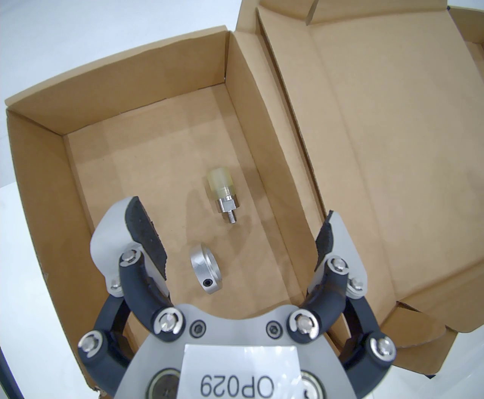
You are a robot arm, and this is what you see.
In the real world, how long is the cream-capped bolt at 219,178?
approximately 0.062 m
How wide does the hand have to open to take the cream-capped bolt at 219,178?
approximately 0.022 m
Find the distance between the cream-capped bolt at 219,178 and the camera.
approximately 0.192 m
